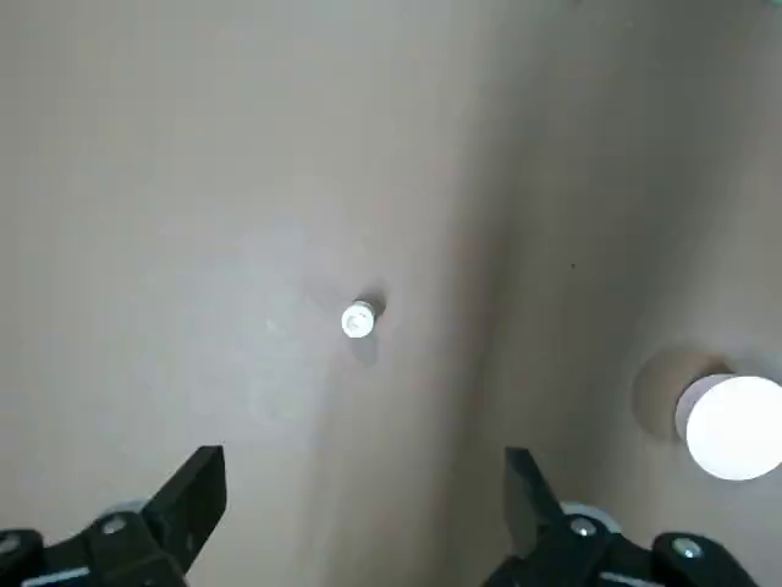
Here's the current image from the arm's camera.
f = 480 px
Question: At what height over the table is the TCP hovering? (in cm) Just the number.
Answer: 38.4

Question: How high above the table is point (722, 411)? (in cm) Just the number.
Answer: 4.0

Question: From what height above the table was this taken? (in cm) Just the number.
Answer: 52.9

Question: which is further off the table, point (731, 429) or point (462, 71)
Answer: point (731, 429)

